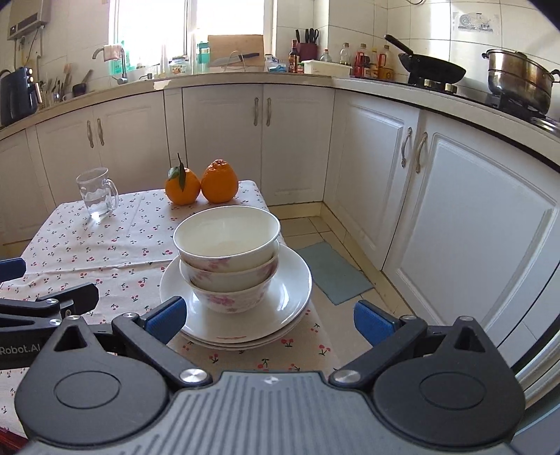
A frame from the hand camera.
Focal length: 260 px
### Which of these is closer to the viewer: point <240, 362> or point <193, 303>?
Point <240, 362>

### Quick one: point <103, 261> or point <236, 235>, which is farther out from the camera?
Point <103, 261>

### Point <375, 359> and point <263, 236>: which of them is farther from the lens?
Point <263, 236>

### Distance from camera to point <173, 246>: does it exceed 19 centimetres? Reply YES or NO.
YES

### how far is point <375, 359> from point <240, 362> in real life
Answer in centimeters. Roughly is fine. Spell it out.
Twenty-three centimetres

